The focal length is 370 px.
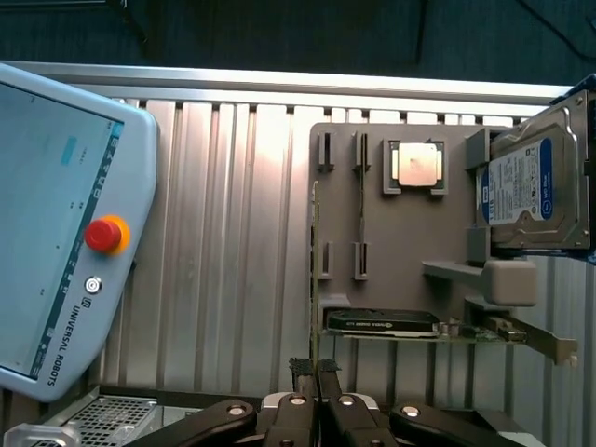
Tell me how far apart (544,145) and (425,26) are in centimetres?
112.8

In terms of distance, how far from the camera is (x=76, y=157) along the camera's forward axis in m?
0.354

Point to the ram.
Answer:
[314,270]

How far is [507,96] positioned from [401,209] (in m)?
0.169

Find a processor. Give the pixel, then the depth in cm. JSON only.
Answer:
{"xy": [416, 168], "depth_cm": 36.2}

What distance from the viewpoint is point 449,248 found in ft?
1.220

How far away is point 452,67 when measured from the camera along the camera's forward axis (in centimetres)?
125.4

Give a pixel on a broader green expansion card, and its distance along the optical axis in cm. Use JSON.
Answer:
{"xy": [400, 322], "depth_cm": 29.6}

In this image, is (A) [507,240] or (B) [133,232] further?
(B) [133,232]

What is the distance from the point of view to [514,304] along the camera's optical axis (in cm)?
23.3

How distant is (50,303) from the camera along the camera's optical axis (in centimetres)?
35.1

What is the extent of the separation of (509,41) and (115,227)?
4.767 feet

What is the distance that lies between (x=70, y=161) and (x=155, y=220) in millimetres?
97

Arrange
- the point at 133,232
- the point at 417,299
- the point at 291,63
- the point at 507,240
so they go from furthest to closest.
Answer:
the point at 291,63, the point at 417,299, the point at 133,232, the point at 507,240

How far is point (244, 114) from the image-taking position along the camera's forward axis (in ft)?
1.279

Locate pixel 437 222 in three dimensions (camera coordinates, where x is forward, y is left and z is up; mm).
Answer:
(373, -143, 6)

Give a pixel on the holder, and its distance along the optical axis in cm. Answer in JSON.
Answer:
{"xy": [400, 252], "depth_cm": 37.2}

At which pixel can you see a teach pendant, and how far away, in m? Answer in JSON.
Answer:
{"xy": [65, 234], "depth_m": 0.353}

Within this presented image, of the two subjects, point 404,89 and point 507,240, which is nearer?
point 507,240

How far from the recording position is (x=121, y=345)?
378mm

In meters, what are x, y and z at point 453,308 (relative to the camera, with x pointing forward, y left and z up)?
(0.369, -0.158, -0.082)

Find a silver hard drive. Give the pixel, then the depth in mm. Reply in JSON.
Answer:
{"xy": [526, 186], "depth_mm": 284}

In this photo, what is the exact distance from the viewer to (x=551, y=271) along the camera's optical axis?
0.377 metres
